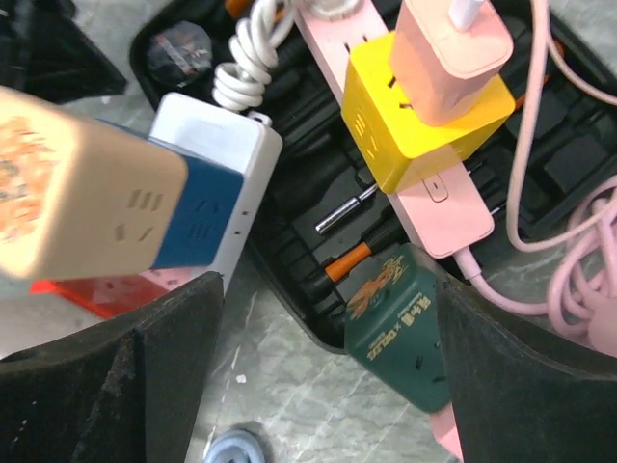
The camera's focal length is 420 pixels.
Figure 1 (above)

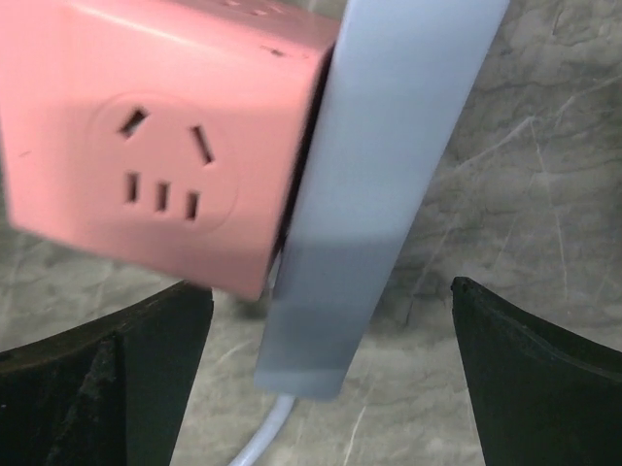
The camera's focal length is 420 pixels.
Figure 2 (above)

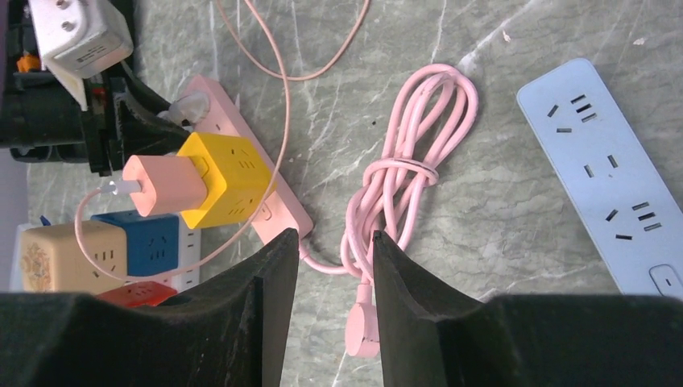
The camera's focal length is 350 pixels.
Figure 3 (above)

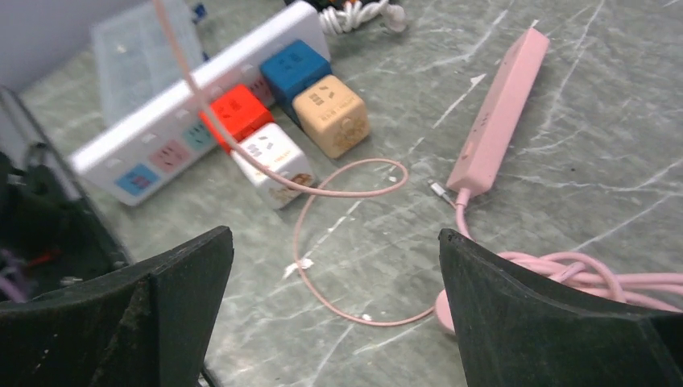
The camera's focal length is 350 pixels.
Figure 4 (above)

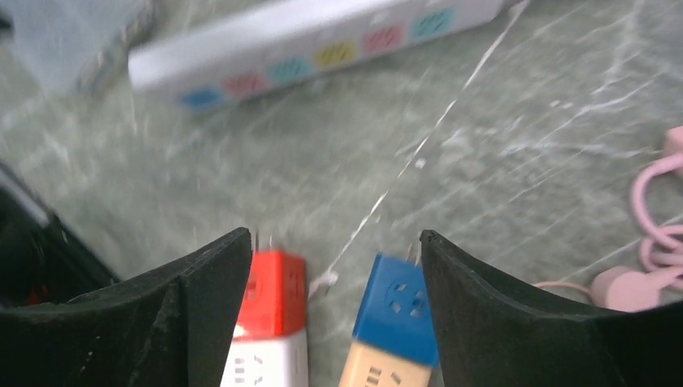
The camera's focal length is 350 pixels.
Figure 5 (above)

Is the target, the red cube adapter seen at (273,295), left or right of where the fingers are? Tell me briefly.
From what I can see, left.
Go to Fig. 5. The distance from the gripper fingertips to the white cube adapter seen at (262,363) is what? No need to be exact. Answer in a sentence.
That's about 15 centimeters.
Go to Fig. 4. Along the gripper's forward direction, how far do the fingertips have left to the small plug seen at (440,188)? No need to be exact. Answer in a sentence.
I'd say 15 centimeters.
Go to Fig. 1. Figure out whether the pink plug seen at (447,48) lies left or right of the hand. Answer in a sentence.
The answer is right.
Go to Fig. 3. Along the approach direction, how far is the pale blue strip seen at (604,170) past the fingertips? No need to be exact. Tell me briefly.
Something like 6 centimeters.
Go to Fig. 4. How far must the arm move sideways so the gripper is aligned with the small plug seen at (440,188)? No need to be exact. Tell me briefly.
10 centimeters to the right.
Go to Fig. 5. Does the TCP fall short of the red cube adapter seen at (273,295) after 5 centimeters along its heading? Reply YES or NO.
NO
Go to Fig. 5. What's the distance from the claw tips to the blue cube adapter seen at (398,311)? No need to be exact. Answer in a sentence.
The blue cube adapter seen at (398,311) is 11 centimeters away.
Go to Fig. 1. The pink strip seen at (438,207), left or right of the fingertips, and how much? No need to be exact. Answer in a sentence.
That's 6 centimeters to the right.
